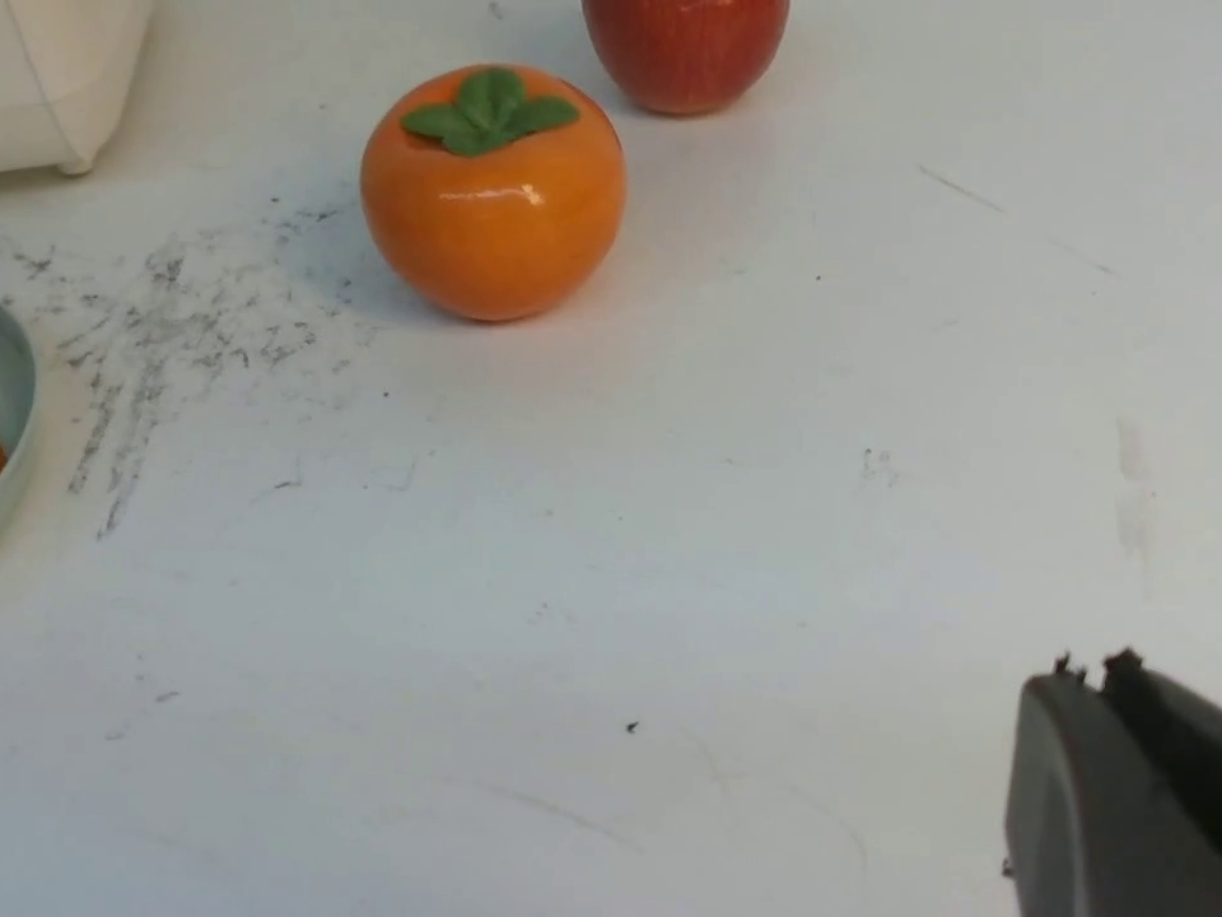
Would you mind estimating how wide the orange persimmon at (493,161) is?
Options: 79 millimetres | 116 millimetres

79 millimetres

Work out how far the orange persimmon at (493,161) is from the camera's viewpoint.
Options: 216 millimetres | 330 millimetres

330 millimetres

